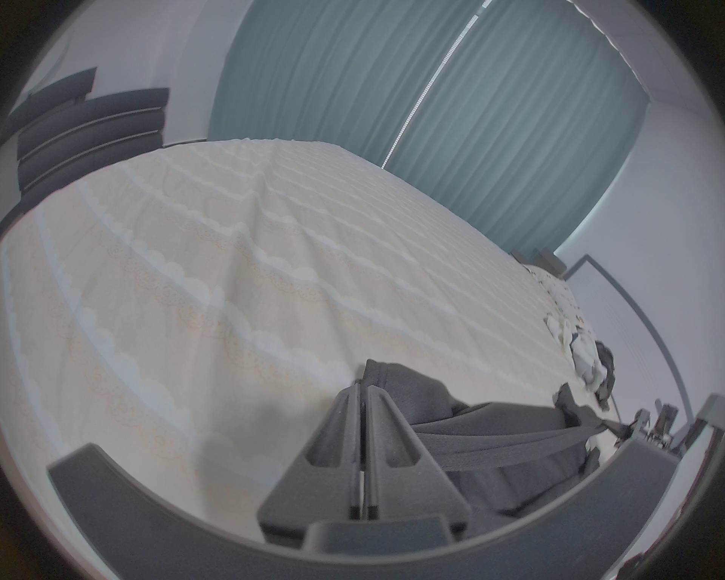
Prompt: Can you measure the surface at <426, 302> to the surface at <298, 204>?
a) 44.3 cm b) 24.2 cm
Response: b

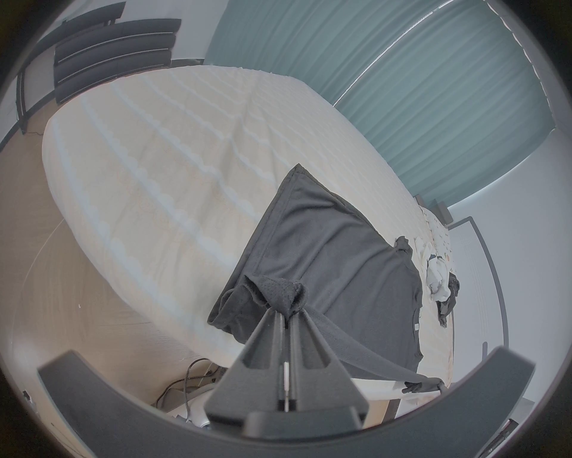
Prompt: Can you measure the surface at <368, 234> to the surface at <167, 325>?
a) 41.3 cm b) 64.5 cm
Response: a

